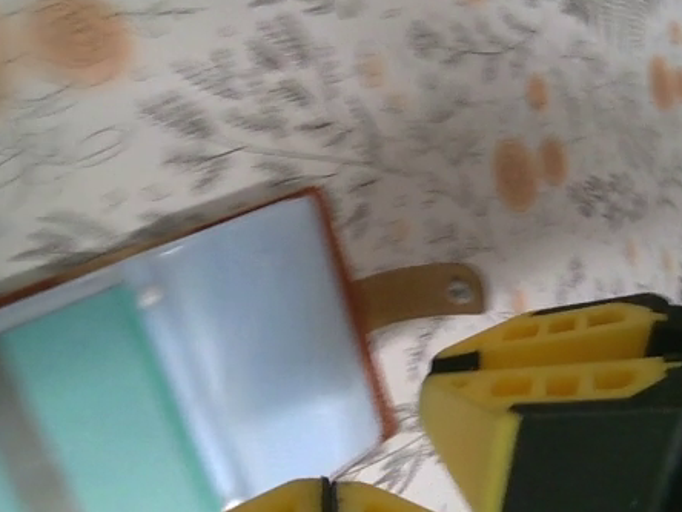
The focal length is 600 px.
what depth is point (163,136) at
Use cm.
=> 18.9cm.
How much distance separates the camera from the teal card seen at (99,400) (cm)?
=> 15.8cm.
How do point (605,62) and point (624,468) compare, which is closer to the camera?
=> Point (624,468).
